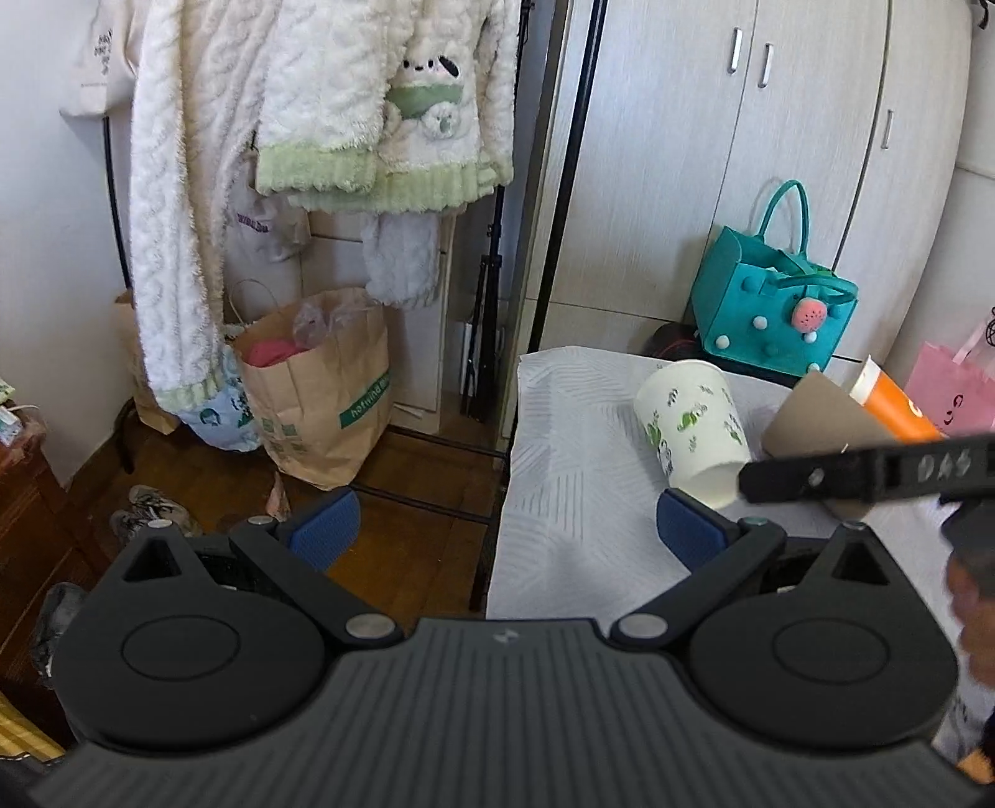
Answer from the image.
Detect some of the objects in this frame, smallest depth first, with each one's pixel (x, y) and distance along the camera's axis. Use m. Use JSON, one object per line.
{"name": "white paper cup", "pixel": [686, 409], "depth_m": 0.269}
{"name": "wooden cabinet", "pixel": [806, 112], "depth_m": 0.670}
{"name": "wooden cabinet", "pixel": [666, 93], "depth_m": 0.692}
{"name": "white wardrobe", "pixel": [699, 110], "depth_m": 0.702}
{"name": "teal handbag", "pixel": [754, 303], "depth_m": 0.715}
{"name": "gray shoe", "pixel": [124, 524], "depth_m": 0.761}
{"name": "brown paper bag", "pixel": [319, 412], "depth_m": 0.817}
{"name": "gray shoe", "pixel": [150, 501], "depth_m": 0.838}
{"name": "brown paper bag", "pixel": [148, 411], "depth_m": 0.916}
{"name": "black tripod", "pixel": [480, 393], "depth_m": 1.365}

